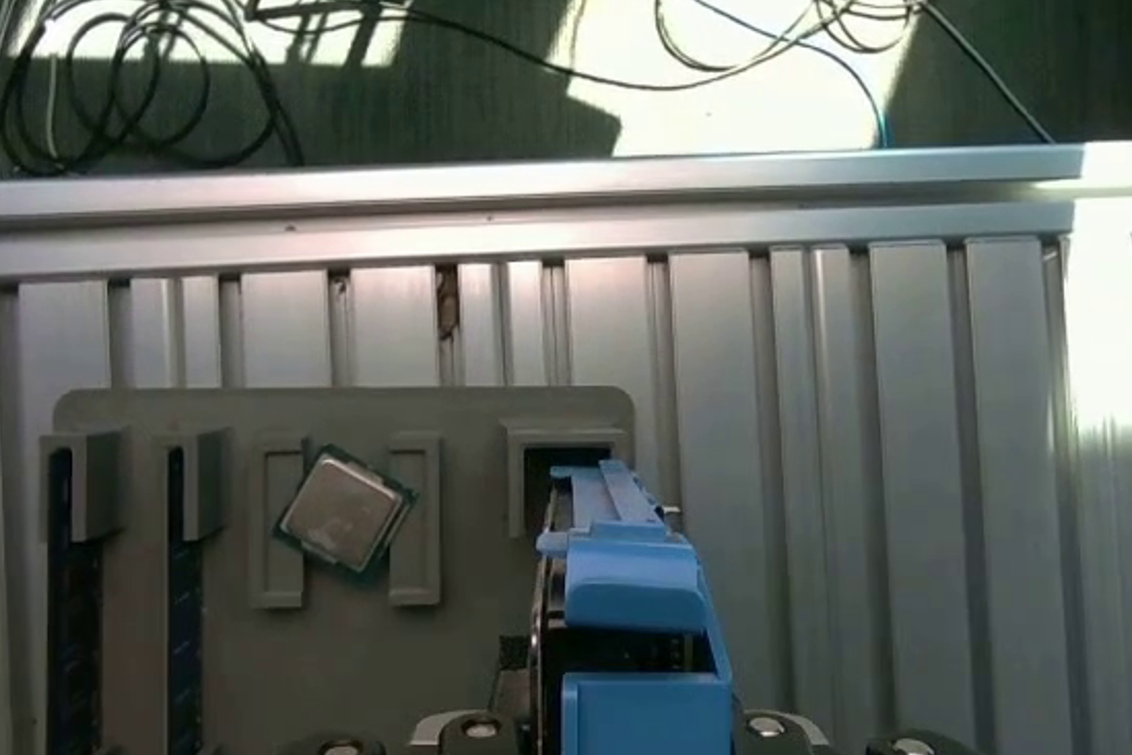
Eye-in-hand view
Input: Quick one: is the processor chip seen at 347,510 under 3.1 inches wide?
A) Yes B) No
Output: A
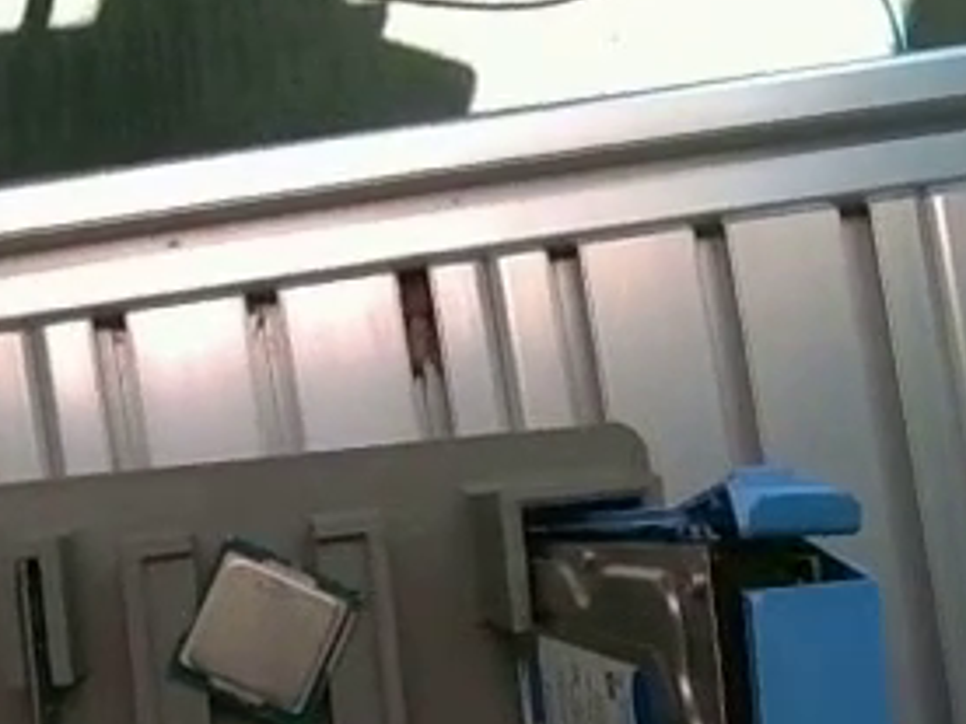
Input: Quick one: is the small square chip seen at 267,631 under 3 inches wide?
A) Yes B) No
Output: A
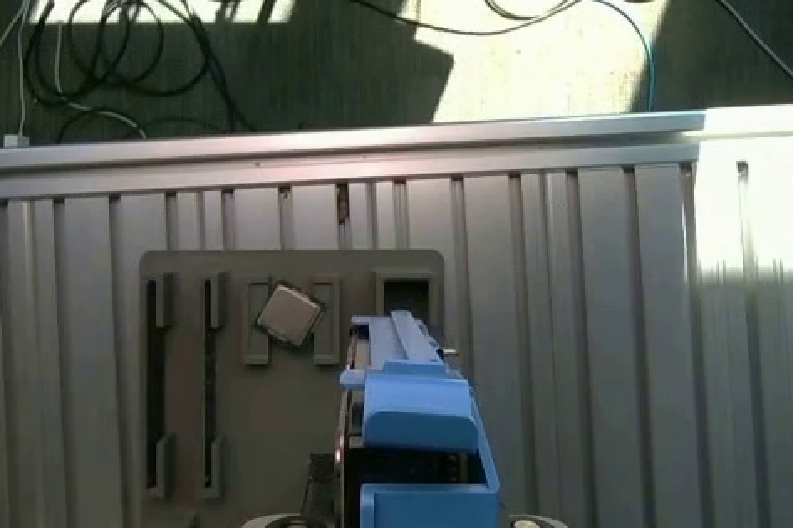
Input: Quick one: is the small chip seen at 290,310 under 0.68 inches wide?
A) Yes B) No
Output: B
